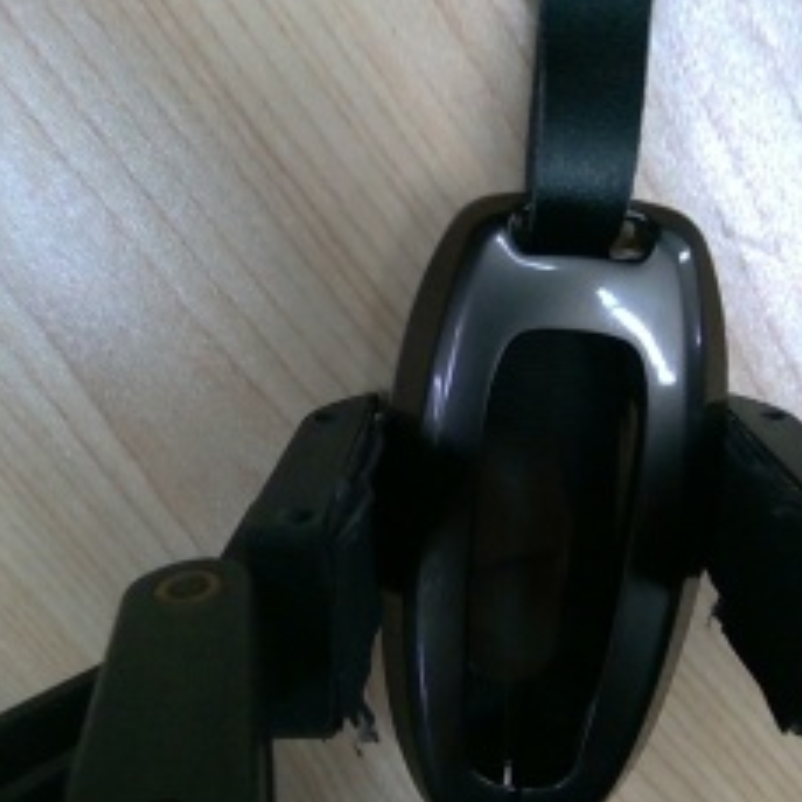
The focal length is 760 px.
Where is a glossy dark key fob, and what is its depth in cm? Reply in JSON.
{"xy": [548, 516], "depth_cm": 8.3}
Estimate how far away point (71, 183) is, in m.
0.098
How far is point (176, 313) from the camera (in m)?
0.102
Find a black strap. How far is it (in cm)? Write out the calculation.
Location: (593, 96)
Opposite edges: (530, 116), (638, 125)
Apparent size = √((638 - 530)² + (125 - 116)²) = 108 px
Real size ≈ 1.1 cm
Depth = focal length × real size / apparent size = 760 × 1.1 / 108 = 7.7 cm
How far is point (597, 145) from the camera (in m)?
0.074
